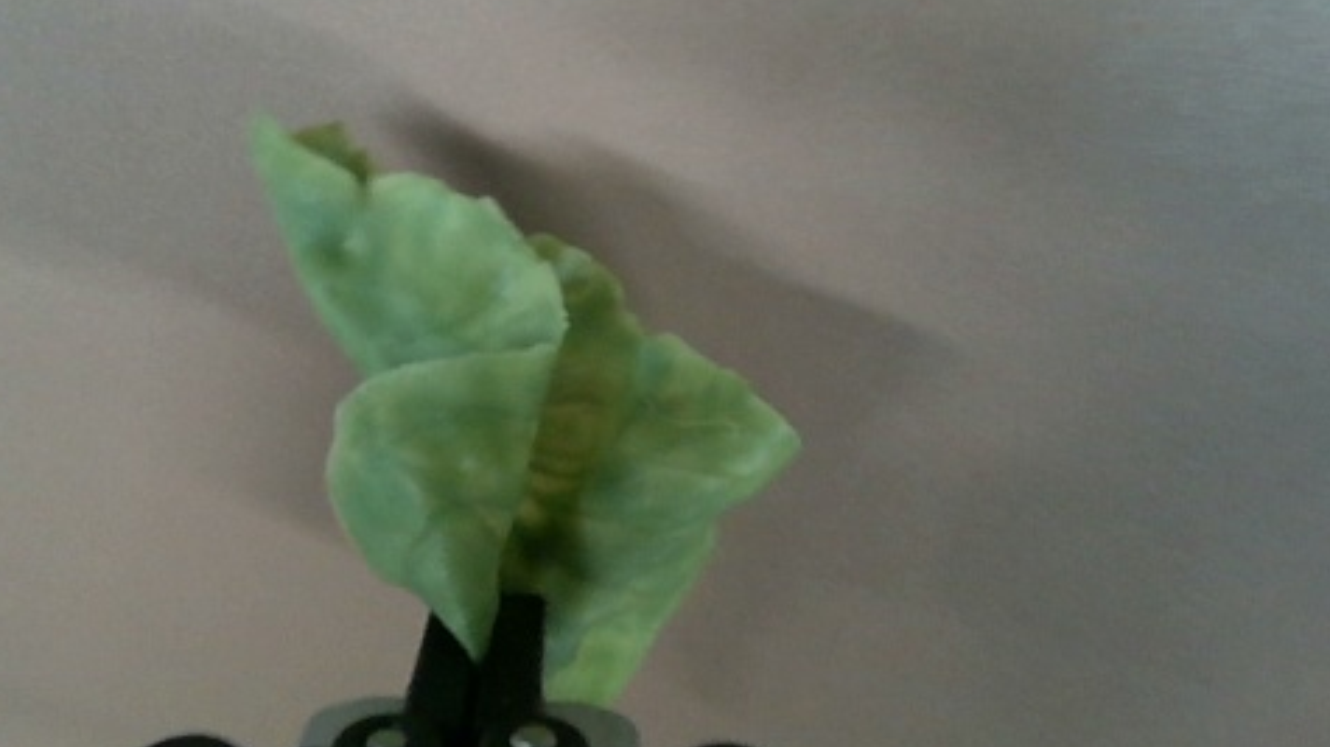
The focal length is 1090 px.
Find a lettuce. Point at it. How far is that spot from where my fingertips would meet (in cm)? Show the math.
Where the fingertips would meet: at (486, 690), depth ≈ 16.4 cm
Lettuce: at (530, 443), depth ≈ 15.0 cm
Ahead = object depth − fingertip depth = 15.0 − 16.4 = -1.4 cm
Right of the fingertips ≈ 0.7 cm
Down from the fingertips ≈ -4.0 cm
Total distance = √(ahead² + right² + down²) = √((-1.4)² + 0.7² + (-4.0)²) = 4.3 cm
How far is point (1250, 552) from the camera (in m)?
0.23
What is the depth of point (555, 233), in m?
0.22
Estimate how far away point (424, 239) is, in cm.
15.7
